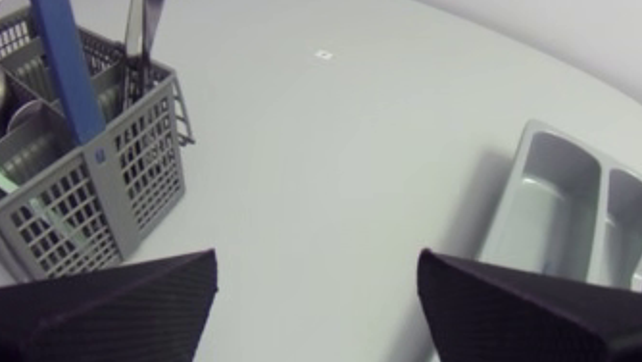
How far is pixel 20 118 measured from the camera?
22.1cm

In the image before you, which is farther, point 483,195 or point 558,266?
point 483,195

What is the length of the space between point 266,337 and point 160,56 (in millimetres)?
362

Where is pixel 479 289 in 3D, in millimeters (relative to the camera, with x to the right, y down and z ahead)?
(30, 21, 79)

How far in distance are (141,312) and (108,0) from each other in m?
0.66

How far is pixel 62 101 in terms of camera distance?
19.0cm

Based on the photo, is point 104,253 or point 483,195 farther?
point 483,195

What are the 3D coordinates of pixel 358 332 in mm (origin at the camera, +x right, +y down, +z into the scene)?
(25, 103, 283)

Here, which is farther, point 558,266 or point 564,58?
point 564,58

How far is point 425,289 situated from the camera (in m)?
0.11

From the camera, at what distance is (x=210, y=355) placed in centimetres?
26.0

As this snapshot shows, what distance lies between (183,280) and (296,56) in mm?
450

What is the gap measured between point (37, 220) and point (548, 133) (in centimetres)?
40.5

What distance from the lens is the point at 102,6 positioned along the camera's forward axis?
22.41 inches

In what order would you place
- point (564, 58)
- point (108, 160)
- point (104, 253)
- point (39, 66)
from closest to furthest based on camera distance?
point (108, 160)
point (104, 253)
point (39, 66)
point (564, 58)

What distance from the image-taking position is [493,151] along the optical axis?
426 millimetres

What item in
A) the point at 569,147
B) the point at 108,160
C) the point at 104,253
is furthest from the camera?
the point at 569,147

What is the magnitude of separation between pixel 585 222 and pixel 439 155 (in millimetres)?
156

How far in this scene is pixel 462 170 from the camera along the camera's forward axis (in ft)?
1.32

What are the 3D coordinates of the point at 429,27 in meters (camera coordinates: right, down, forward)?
(0.162, -0.226, 0.608)

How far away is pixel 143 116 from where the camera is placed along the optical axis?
0.25 meters

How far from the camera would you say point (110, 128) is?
8.69 inches

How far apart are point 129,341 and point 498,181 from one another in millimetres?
389
